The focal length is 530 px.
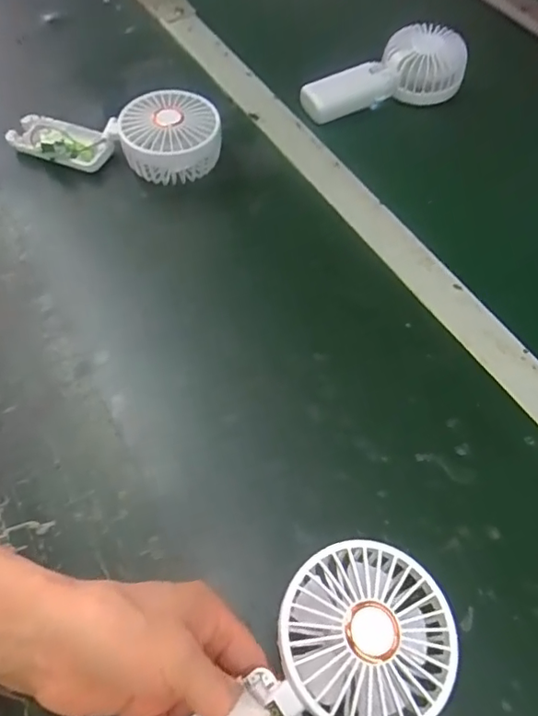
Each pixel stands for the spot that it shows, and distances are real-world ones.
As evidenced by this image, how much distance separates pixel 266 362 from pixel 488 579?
19.7cm

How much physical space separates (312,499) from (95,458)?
5.60 inches

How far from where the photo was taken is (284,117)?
21.27 inches

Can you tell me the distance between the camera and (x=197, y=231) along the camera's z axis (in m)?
0.44

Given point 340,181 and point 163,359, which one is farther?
point 340,181

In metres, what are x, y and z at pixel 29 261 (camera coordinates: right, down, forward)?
(-0.193, -0.078, 0.428)

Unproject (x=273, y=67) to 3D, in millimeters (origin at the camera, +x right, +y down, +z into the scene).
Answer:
(8, -563, 1025)

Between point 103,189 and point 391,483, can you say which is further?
point 103,189

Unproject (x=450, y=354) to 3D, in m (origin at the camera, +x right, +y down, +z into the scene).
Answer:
(0.134, -0.002, 0.390)

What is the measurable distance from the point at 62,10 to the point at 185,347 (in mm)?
503

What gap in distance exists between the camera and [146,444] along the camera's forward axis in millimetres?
348

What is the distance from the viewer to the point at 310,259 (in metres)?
0.43

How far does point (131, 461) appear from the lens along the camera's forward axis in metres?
0.34

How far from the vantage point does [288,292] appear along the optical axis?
0.41 metres

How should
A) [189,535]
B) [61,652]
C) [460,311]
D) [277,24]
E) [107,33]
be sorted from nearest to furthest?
[61,652], [189,535], [460,311], [107,33], [277,24]

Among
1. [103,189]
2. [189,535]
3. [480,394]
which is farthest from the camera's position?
[103,189]

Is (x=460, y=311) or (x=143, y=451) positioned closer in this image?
(x=143, y=451)

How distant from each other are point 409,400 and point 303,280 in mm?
128

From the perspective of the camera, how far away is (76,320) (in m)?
0.40

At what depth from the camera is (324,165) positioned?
0.51 meters

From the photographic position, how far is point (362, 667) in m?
0.25

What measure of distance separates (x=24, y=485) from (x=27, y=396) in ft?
0.21

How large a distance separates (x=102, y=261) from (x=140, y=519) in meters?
0.21
